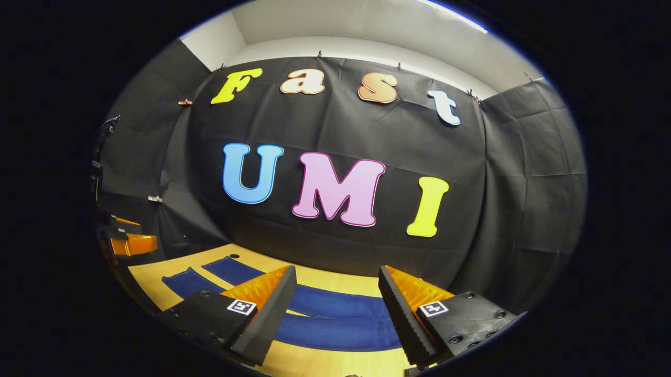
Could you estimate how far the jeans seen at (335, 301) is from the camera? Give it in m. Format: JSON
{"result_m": 0.501}
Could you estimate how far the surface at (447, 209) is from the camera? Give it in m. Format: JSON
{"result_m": 0.686}
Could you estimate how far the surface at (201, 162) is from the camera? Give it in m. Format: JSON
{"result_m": 0.722}
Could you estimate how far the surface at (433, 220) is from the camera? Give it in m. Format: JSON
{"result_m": 0.682}
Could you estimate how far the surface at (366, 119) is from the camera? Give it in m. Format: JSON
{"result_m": 0.704}
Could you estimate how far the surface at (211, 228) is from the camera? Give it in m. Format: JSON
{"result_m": 0.740}
